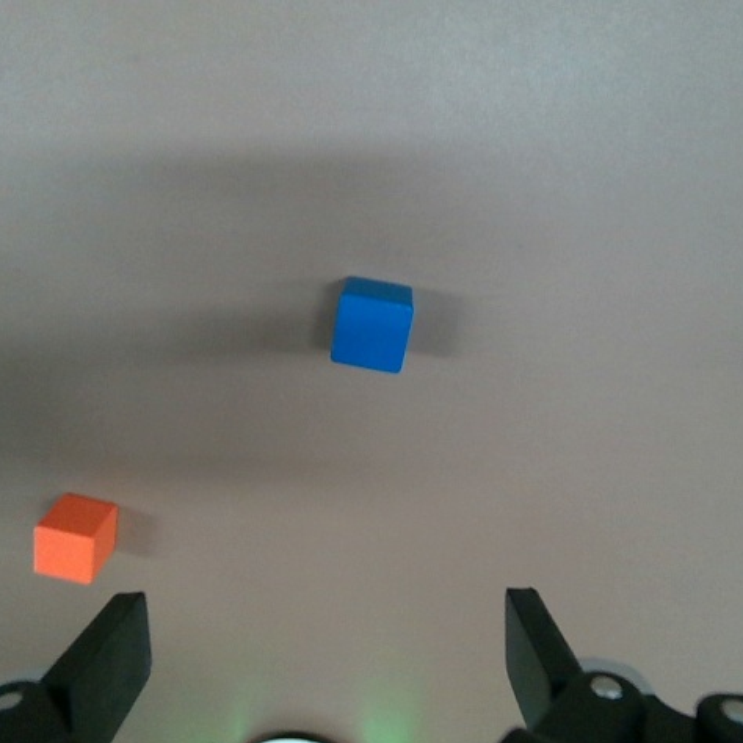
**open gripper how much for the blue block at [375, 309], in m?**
Roughly 0.049m

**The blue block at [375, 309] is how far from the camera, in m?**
Roughly 0.403m

